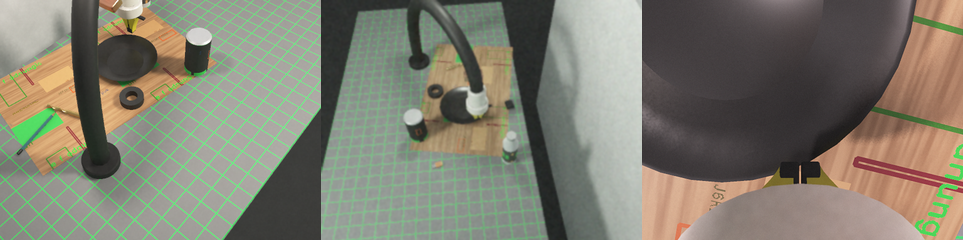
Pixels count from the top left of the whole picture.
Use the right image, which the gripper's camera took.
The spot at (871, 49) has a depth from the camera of 0.15 m.
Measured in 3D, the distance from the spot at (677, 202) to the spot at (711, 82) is 0.08 m.
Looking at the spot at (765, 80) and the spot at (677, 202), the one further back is the spot at (677, 202).
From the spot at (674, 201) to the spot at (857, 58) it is 0.14 m.
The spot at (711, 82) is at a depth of 0.17 m.
